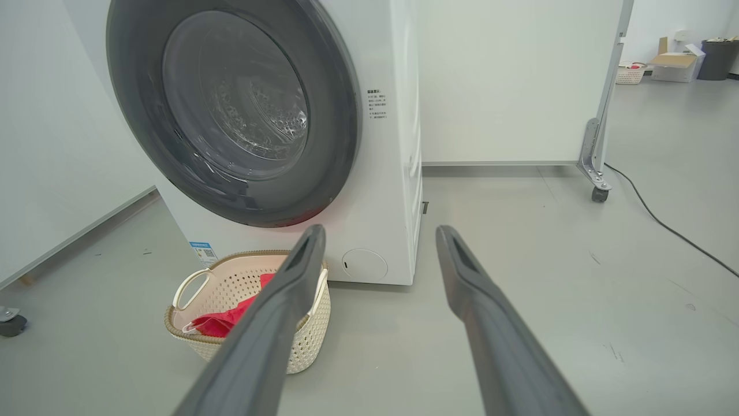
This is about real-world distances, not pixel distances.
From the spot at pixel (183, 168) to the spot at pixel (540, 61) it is 42 in.
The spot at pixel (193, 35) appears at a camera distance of 18 in.
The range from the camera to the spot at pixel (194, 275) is 24 in.
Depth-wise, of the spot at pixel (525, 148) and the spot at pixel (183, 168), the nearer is the spot at pixel (183, 168).
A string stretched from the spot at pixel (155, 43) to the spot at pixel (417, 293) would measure 28 in.
